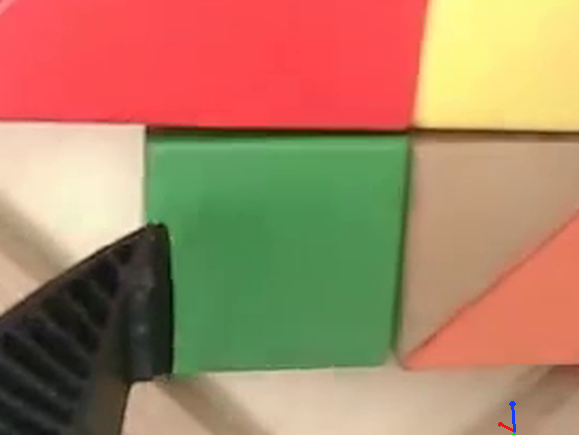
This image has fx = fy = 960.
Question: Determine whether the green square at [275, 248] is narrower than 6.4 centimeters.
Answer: Yes

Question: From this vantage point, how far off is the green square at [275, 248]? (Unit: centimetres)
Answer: 13.6 centimeters

